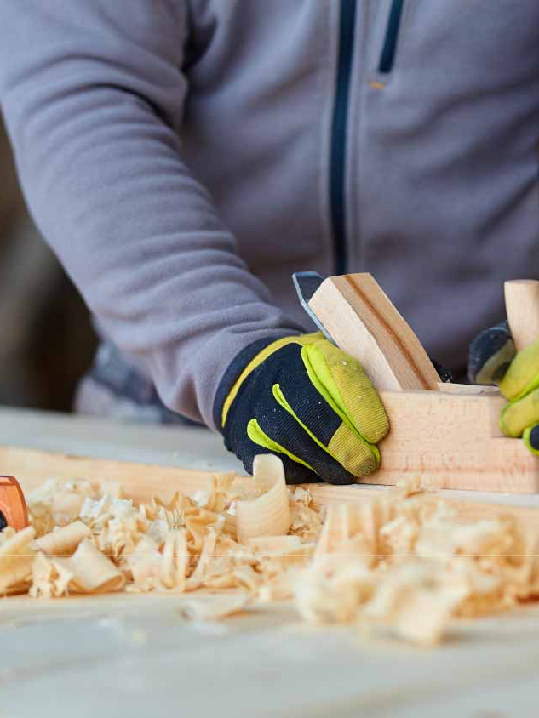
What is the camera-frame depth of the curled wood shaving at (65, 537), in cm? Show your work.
Opposite edges: (38, 552), (87, 526)
Physical size parallel to the image plane: about 3.5 cm
Size in the image = sqrt((87 - 38)^2 + (552 - 526)^2) = 55 px
Focal length: about 2820 px
Depth = focal length * physical size / size in the image = 2820 * 3.5 / 55 = 179.5 cm
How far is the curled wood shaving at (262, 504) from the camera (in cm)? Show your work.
Opposite edges: (262, 454), (262, 537)
Physical size parallel to the image plane: about 5.3 cm
Size in the image = 537 - 454 = 83 px
Depth = focal length * physical size / size in the image = 2820 * 5.3 / 83 = 180.1 cm
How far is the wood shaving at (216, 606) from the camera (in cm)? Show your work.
Opposite edges: (182, 612), (251, 602)
Physical size parallel to the image plane: about 4.2 cm
Size in the image = sqrt((251 - 182)^2 + (612 - 602)^2) = 70 px
Depth = focal length * physical size / size in the image = 2820 * 4.2 / 70 = 169.2 cm
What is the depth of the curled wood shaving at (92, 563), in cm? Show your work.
Opposite edges: (77, 545), (119, 588)
Physical size parallel to the image plane: about 3.7 cm
Size in the image = sqrt((119 - 77)^2 + (588 - 545)^2) = 60 px
Depth = focal length * physical size / size in the image = 2820 * 3.7 / 60 = 173.9 cm
